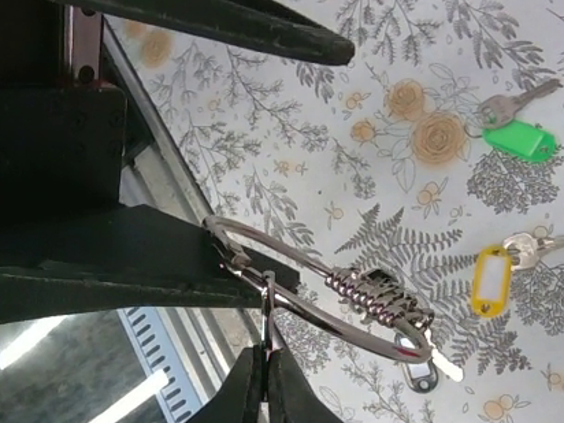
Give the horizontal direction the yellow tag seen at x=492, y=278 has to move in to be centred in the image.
left

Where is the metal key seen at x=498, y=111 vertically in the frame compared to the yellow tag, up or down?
up

